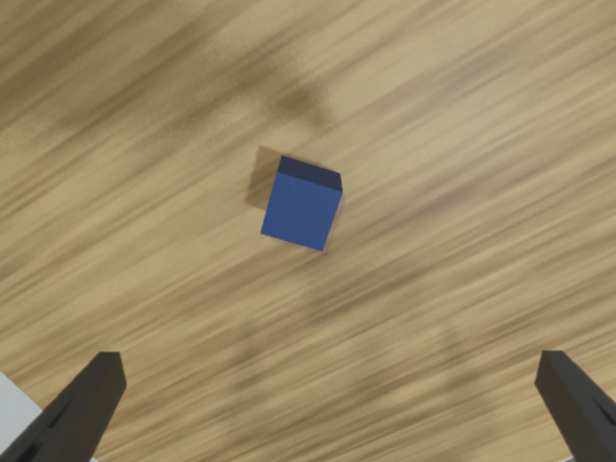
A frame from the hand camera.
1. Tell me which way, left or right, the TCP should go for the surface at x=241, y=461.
Left.
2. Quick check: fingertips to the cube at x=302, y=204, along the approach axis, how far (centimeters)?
10.8 cm.
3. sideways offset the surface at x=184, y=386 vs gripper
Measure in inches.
3.0 in left.
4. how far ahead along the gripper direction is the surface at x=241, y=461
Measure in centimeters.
13.1 cm.
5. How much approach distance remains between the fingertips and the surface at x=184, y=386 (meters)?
0.132 m.
